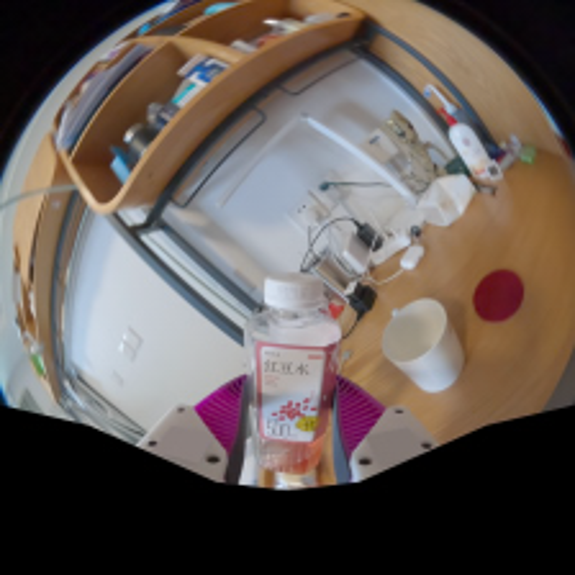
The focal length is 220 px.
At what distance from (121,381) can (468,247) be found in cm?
139.8

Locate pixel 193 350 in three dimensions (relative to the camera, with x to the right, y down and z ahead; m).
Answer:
(-0.337, 0.227, 0.729)

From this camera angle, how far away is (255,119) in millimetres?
477

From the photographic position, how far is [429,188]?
14.99 inches

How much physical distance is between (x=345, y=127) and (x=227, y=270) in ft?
1.754

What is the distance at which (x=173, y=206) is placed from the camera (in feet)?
1.843

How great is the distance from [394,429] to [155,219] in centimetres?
56.8

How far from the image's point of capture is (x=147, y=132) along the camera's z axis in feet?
0.974

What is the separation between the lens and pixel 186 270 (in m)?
0.613

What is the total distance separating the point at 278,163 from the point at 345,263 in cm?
31.3

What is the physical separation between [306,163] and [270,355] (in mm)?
552

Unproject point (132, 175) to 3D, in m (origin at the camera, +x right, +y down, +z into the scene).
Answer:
(-0.279, -0.198, 0.288)

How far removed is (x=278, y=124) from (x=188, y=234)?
401 mm

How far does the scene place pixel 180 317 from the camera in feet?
2.247

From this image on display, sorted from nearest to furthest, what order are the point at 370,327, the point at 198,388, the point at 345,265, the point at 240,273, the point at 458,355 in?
the point at 458,355, the point at 370,327, the point at 345,265, the point at 240,273, the point at 198,388

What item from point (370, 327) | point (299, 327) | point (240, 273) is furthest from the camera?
point (240, 273)

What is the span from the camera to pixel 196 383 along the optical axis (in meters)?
0.785

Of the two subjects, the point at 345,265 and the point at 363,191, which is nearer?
the point at 345,265

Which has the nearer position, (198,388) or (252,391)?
(252,391)

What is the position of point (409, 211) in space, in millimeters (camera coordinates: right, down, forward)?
(320, -198, 509)

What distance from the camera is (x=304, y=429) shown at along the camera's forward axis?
0.117 metres

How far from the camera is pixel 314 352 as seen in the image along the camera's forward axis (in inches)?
4.25

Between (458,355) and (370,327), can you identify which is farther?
(370,327)
